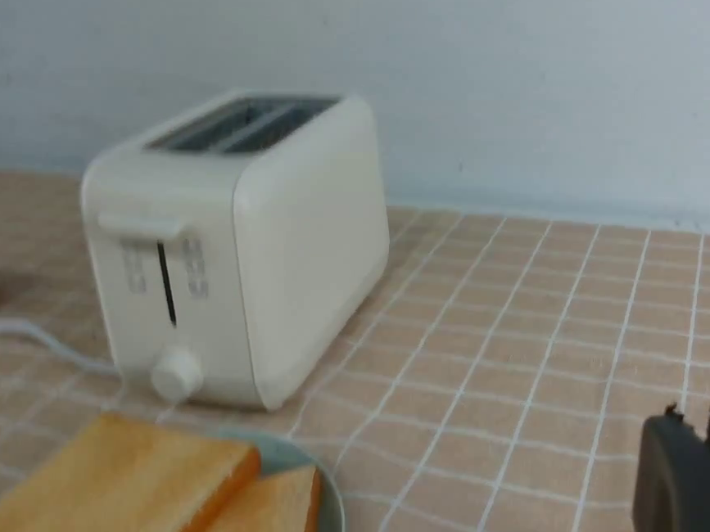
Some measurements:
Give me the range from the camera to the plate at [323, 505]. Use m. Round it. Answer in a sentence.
In camera coordinates, the plate at [323, 505] has a depth of 0.41 m.

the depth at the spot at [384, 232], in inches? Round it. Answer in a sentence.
In this image, the depth of the spot at [384, 232] is roughly 25 in.

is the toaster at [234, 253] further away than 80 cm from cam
nope

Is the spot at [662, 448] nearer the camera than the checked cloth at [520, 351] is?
yep

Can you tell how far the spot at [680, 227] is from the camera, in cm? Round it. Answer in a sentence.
The z-distance from the camera to the spot at [680, 227] is 72 cm.

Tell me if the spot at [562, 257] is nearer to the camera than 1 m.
yep

